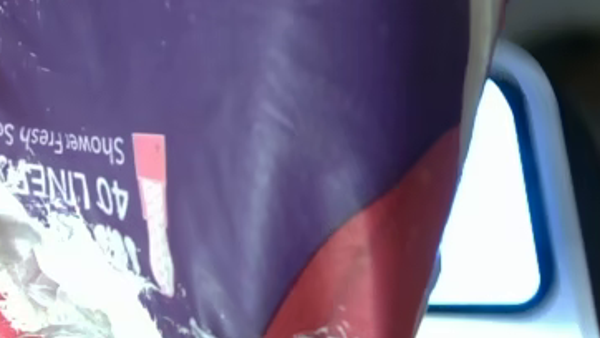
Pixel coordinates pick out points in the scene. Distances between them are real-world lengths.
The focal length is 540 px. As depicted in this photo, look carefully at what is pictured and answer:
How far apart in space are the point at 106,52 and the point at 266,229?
0.139 ft

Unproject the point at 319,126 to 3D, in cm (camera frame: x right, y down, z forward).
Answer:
(0.2, -0.5, 6.3)

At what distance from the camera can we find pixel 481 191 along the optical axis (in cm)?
18.2

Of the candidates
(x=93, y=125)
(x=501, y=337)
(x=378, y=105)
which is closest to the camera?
(x=378, y=105)

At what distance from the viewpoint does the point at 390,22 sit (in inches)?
2.35

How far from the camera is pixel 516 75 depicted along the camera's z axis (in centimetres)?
18.4

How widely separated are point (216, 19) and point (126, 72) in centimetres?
2.1

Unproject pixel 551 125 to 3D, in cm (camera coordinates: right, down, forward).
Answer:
(8.2, -1.4, 17.6)

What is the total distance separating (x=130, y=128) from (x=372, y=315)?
1.85 inches

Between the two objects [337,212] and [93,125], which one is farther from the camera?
[93,125]

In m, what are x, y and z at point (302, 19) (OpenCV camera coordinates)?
(0.000, -0.017, 0.062)

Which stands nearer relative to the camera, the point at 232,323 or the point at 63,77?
the point at 232,323

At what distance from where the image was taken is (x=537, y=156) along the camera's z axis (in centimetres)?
17.2

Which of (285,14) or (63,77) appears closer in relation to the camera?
(285,14)

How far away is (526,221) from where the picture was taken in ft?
0.56

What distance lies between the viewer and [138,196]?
0.08 metres

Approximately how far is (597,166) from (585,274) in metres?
0.09

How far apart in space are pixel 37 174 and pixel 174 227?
0.04 m

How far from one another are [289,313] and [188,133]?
0.03 metres

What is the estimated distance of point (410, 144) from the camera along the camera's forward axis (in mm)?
61

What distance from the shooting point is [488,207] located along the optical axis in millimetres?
181

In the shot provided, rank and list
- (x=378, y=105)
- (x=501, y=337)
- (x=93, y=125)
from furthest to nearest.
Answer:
(x=501, y=337) → (x=93, y=125) → (x=378, y=105)

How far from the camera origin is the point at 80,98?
0.297ft
